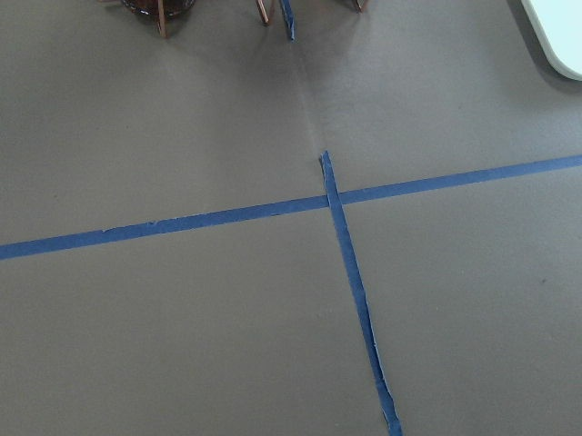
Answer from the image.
How far off is pixel (x=330, y=292) from whoever took this picture in millimetres? A rough figure will do.
about 303 mm
How far back from the lens is pixel (x=290, y=189) in millimetres? A rough figure will do.
about 321 mm
Identify whichever of pixel (x=259, y=296) and pixel (x=320, y=128) lies farther from the camera.
pixel (x=320, y=128)
Using depth, how far is pixel (x=532, y=103) from pixel (x=330, y=292) in millimetres? A rough figure will do.
about 262 mm
